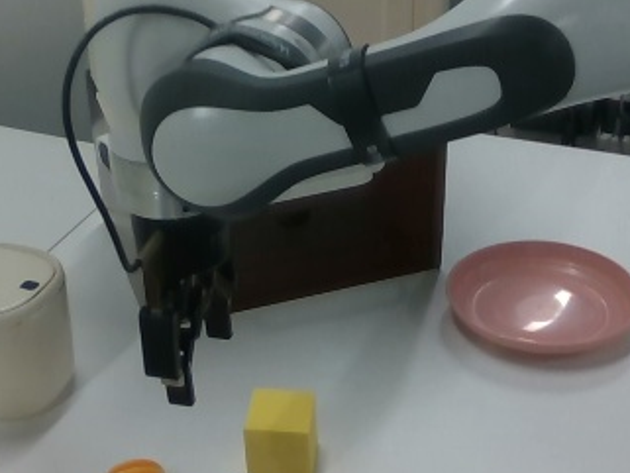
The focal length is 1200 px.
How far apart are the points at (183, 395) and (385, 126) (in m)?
0.338
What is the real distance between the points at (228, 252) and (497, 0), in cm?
32.5
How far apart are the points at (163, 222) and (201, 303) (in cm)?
7.1
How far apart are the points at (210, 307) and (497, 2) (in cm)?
42.9
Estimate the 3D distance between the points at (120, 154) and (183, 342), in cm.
15.9
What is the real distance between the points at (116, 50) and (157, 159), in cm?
11.2
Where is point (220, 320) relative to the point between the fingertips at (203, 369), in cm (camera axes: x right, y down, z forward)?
1.5, -3.9, 2.3
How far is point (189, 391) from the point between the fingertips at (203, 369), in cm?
5.4
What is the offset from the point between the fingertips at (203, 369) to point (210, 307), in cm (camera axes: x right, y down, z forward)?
0.7, -5.0, 1.8
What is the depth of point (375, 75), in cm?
65.1
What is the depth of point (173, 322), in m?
0.875
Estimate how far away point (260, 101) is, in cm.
68.1
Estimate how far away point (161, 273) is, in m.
0.889
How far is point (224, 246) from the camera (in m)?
0.893
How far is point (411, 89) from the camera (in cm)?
64.7
